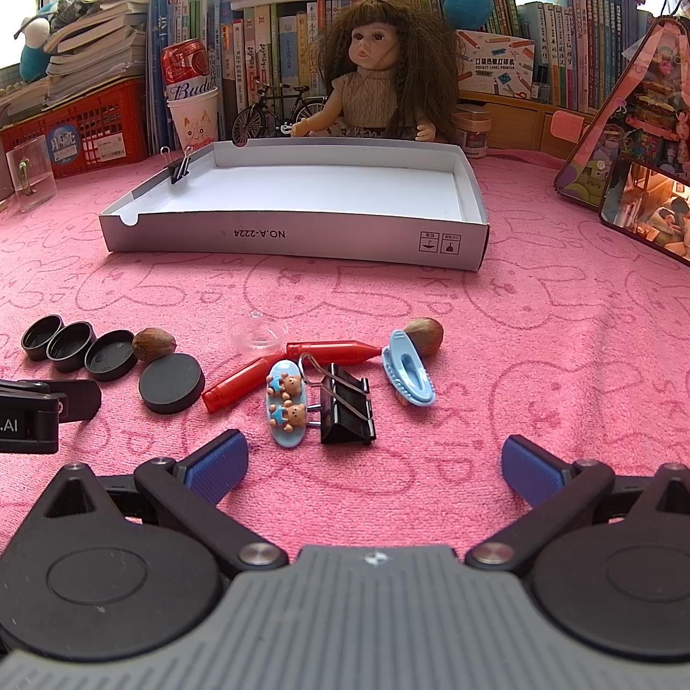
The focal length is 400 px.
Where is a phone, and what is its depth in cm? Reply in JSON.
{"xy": [652, 207], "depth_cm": 32.2}
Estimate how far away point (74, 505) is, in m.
0.066
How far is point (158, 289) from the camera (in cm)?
23.9
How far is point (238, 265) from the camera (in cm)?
26.3
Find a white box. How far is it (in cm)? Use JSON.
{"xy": [375, 200], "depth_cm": 35.4}
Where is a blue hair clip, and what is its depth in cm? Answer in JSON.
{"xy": [404, 369], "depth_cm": 18.5}
